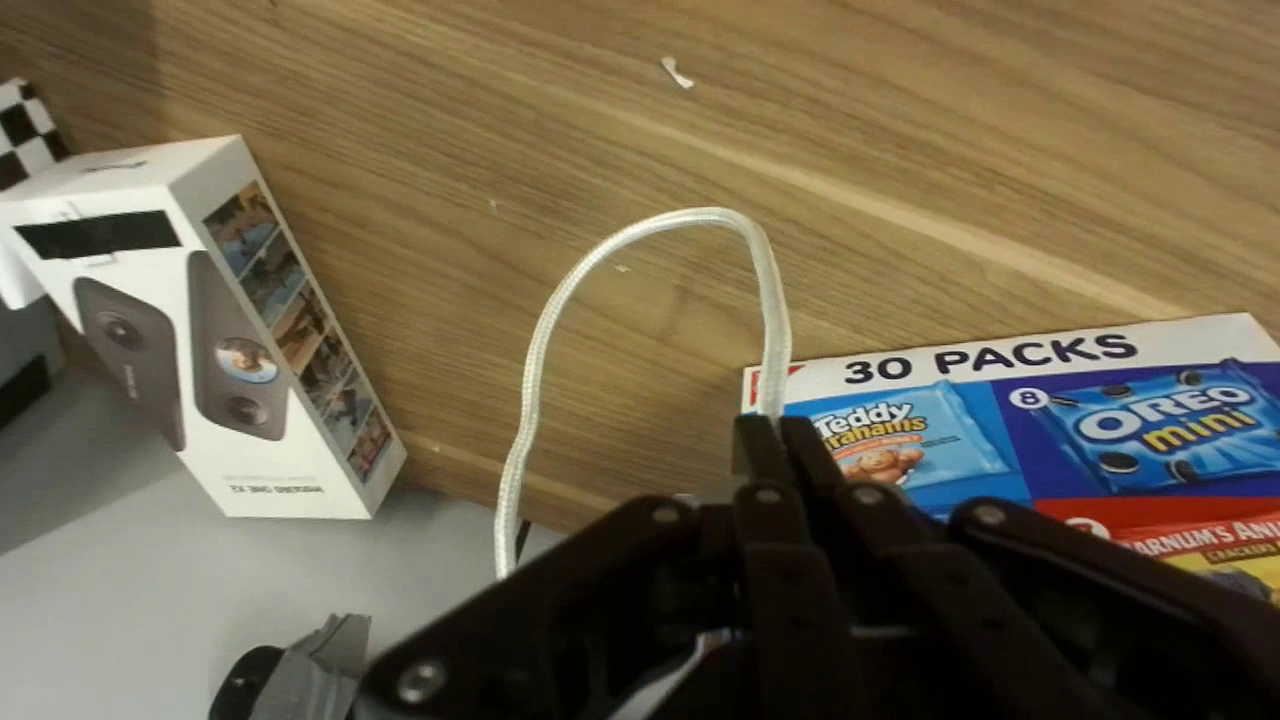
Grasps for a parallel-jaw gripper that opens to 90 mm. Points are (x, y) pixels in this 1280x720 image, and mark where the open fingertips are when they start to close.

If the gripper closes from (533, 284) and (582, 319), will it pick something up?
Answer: Yes

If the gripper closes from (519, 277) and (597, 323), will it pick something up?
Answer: Yes

